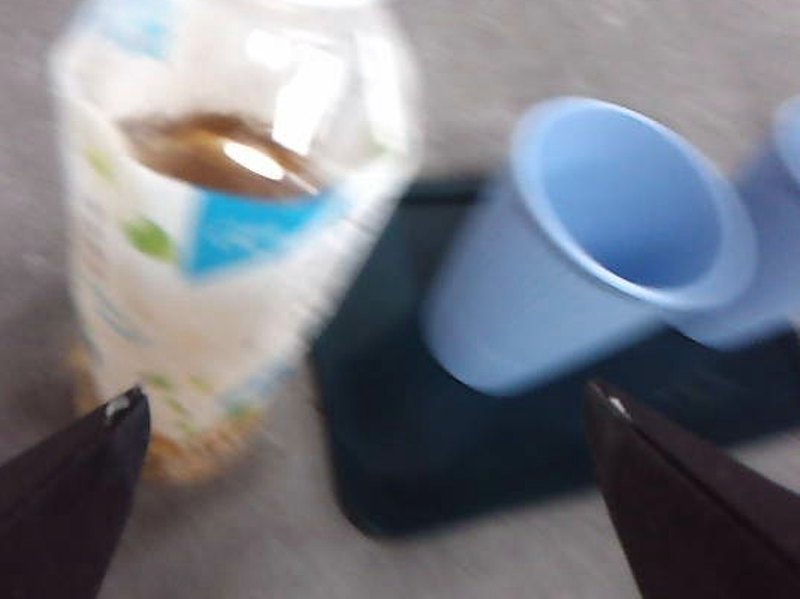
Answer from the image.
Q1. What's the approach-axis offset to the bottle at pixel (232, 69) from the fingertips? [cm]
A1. Close to 0.6 cm.

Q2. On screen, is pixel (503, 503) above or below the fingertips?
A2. Pixel (503, 503) appears below the fingertips in the picture.

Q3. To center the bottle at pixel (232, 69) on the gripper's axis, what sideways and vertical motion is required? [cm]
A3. Just 2.3 cm to the left and 5.9 cm up.

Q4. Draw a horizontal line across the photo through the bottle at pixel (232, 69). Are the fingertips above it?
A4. No.

